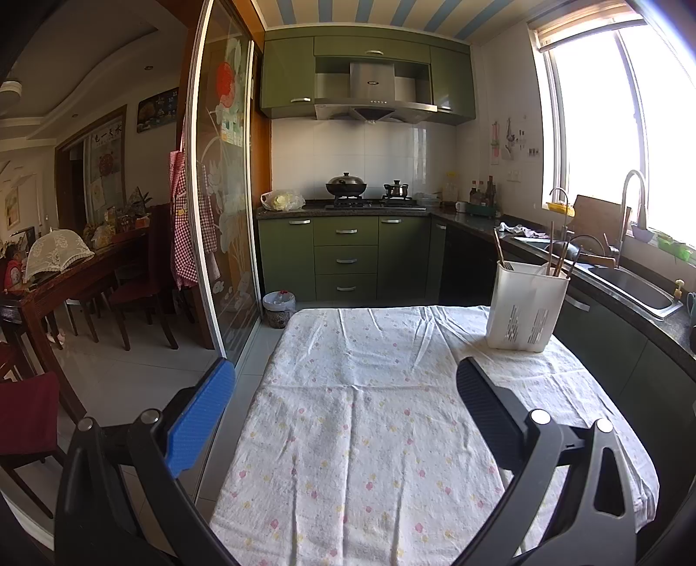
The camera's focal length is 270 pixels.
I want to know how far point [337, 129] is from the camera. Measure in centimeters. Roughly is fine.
Close to 205 centimeters.

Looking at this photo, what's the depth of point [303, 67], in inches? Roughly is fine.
60 inches, roughly.

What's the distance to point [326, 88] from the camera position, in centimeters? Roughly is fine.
The camera is 189 centimeters from point [326, 88].

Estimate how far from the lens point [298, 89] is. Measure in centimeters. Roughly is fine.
It's about 159 centimeters away.

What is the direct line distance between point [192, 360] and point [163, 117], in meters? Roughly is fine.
Just about 2.35 meters.

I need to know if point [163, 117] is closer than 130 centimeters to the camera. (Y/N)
N

